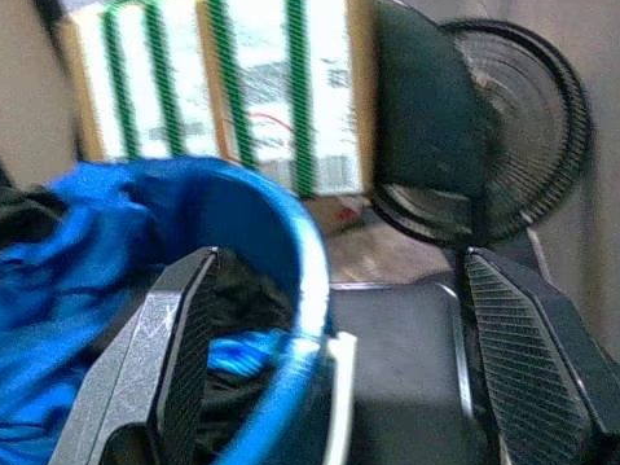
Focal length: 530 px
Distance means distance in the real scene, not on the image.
Distance, the spot at pixel (378, 66) to the spot at pixel (520, 45)? Reply in plain English.
=> Roughly 33.2 cm.
Measure the straight-line distance from the spot at pixel (466, 437) to the spot at pixel (579, 29). Reply in plain English.
=> 50.7 cm or so.
I want the one farther from the camera, the spot at pixel (579, 29) or the spot at pixel (206, 102). Reply in plain English.
=> It would be the spot at pixel (579, 29).
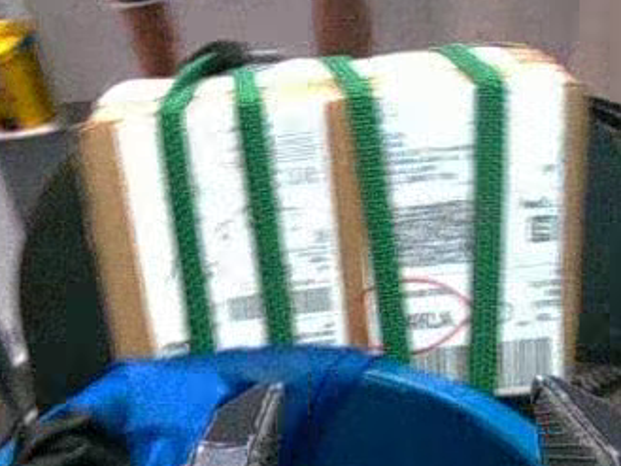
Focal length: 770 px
Distance, the spot at pixel (274, 219) to the spot at pixel (427, 317)? Reply in plain English.
=> Roughly 9.1 cm.
Measure the straight-line distance from the spot at pixel (180, 329) to the spot at pixel (67, 414). Reply in plain English.
=> 7.3 cm or so.
I want the one farther from the camera, the spot at pixel (180, 329) or the spot at pixel (34, 300). Reply in plain English.
=> It would be the spot at pixel (34, 300).
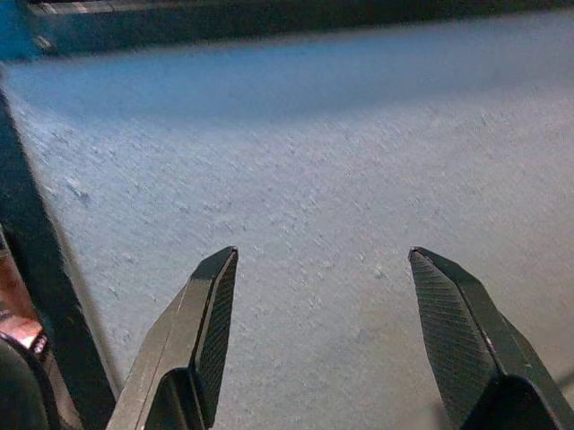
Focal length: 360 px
Distance, the spot at pixel (429, 343) to the spot at pixel (115, 322)? Reply in plain English.
=> Roughly 19.2 cm.
Measure the straight-line distance from the spot at pixel (95, 227) to the spot at pixel (144, 184). Reply in plain English.
=> 3.7 cm or so.
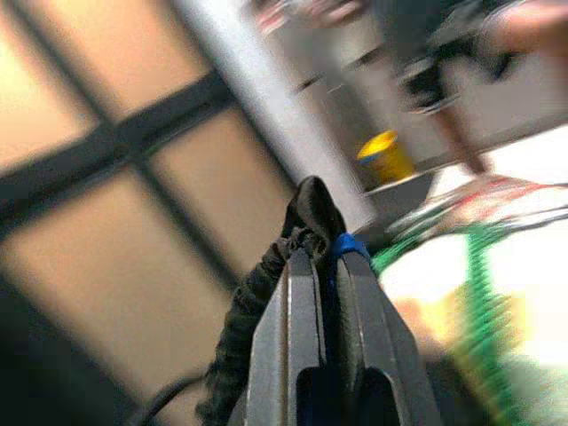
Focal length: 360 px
Distance, the spot at pixel (270, 259) to the spot at pixel (334, 413)? Reply in plain English.
=> Roughly 5.7 cm.
Measure the straight-line distance from the spot at pixel (264, 124) to the spot at pixel (201, 212). Reply in plain English.
=> 29.9 cm or so.
